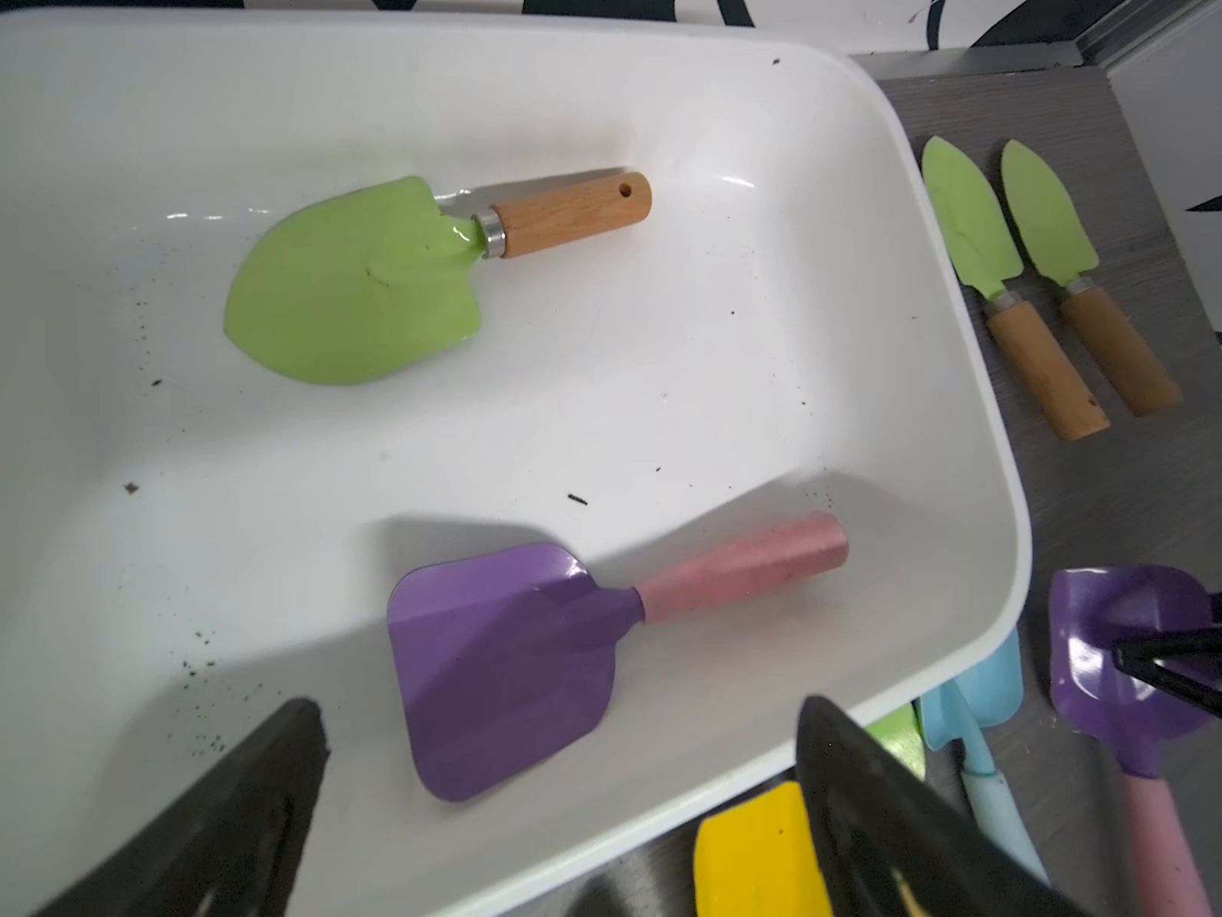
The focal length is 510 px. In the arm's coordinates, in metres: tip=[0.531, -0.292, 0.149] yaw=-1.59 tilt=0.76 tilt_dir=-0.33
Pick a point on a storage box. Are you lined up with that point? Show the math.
Storage box: at (672, 380)
Where the gripper would land if it went straight down: (474, 655)
Error right in the picture ≈ 0.093 m
Error up in the picture ≈ 0.112 m
Picture right, in the arm's axes = (cos(yaw), sin(yaw)) = (cos(-1.59), sin(-1.59)) = (-0.019, -1.000)
Picture up, in the arm's axes = (-sin(yaw), cos(yaw)) = (1.000, -0.019)
Move = error right × picture right + error up × picture up = 0.093 × (-0.019, -1.000) + 0.112 × (1.000, -0.019) = (0.110, -0.095) m
New position = tip + move = (0.531, -0.292) + (0.110, -0.095) = (0.641, -0.387) m
Distance to move = √(0.110² + (-0.095)²) = 0.145 m
Lined up (within 0.02 m)? 0.145 ≥ 0.02, so no
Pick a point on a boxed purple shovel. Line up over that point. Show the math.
Boxed purple shovel: at (496, 668)
Where the gripper would land if it went straight down: (474, 655)
Error right in the picture ≈ 0.009 m
Error up in the picture ≈ -0.005 m
Picture right, in the arm's axes = (cos(yaw), sin(yaw)) = (cos(-1.59), sin(-1.59)) = (-0.019, -1.000)
Picture up, in the arm's axes = (-sin(yaw), cos(yaw)) = (1.000, -0.019)
Move = error right × picture right + error up × picture up = 0.009 × (-0.019, -1.000) + (-0.005) × (1.000, -0.019) = (-0.005, -0.009) m
New position = tip + move = (0.531, -0.292) + (-0.005, -0.009) = (0.526, -0.301) m
Distance to move = √((-0.005)² + (-0.009)²) = 0.010 m
Already lined up (within 0.02 m)? 0.010 < 0.02, so yes
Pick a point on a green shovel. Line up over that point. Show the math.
Green shovel: at (356, 294)
Where the gripper would land if it went straight down: (474, 655)
Error right in the picture ≈ -0.051 m
Error up in the picture ≈ 0.126 m
Picture right, in the arm's axes = (cos(yaw), sin(yaw)) = (cos(-1.59), sin(-1.59)) = (-0.019, -1.000)
Picture up, in the arm's axes = (-sin(yaw), cos(yaw)) = (1.000, -0.019)
Move = error right × picture right + error up × picture up = -0.051 × (-0.019, -1.000) + 0.126 × (1.000, -0.019) = (0.127, 0.049) m
New position = tip + move = (0.531, -0.292) + (0.127, 0.049) = (0.658, -0.243) m
Distance to move = √(0.127² + 0.049²) = 0.136 m
Already lined up (within 0.02 m)? 0.136 ≥ 0.02, so no
